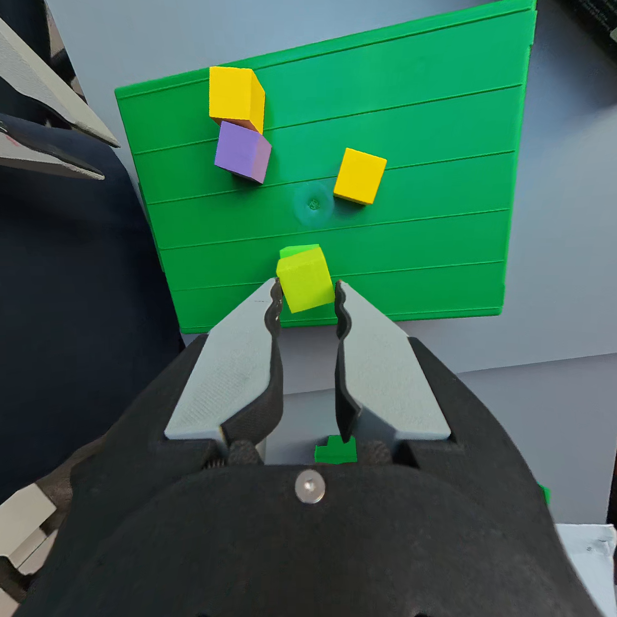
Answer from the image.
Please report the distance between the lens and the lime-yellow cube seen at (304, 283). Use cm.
13.4
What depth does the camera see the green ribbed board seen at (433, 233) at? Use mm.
182
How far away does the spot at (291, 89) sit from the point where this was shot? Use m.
0.167
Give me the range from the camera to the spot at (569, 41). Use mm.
218
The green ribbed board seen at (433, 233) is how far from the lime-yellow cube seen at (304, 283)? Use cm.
11.0
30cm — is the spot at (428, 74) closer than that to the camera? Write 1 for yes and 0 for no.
1
